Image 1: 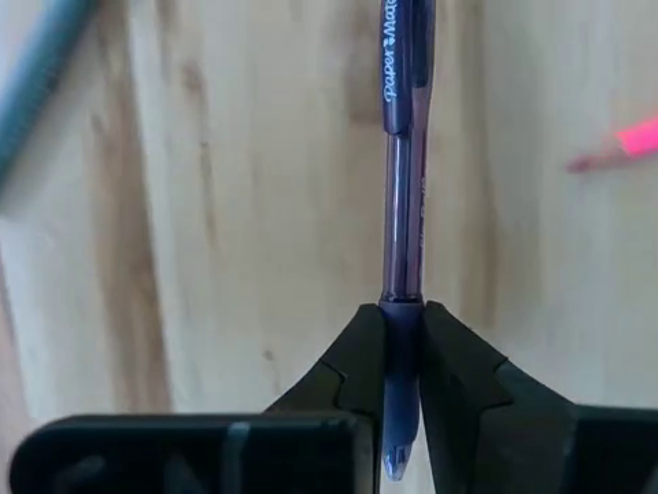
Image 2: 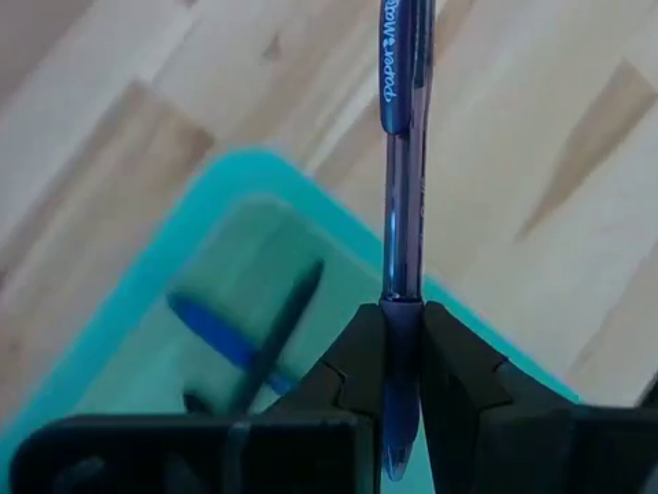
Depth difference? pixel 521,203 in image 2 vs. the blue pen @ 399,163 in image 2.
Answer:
13.5 cm
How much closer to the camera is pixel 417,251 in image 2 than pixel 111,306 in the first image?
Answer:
3.7 cm
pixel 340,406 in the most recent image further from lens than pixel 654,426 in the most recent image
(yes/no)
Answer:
yes
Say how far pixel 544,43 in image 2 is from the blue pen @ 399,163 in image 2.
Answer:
18.7 cm
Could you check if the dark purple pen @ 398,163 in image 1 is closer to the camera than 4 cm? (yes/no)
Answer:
no
